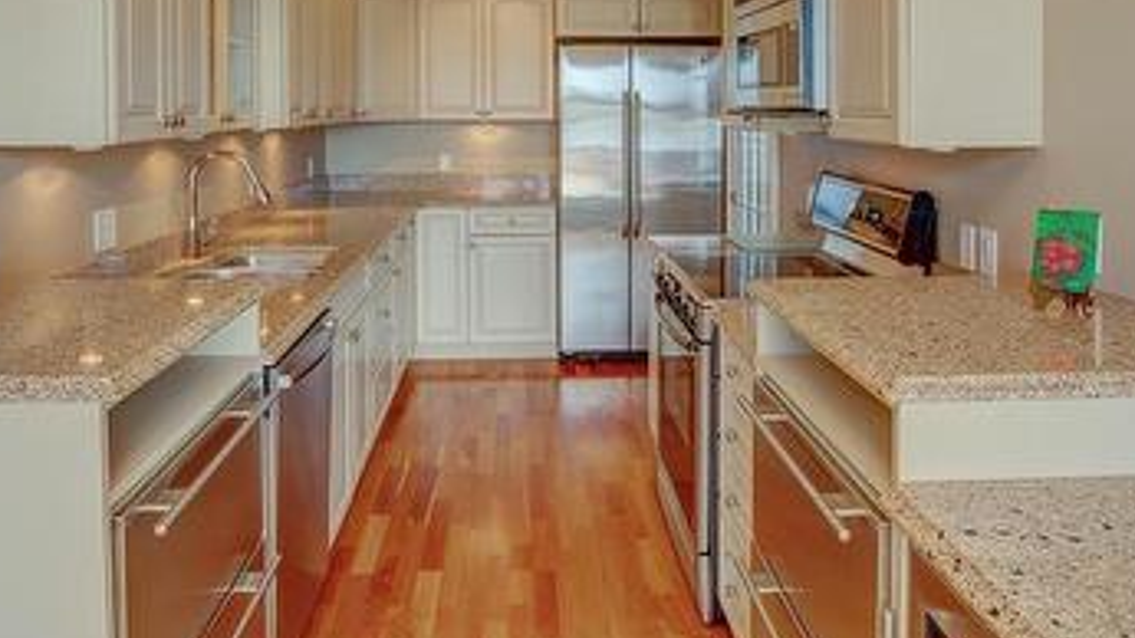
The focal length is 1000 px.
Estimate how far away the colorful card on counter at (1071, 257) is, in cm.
187.2
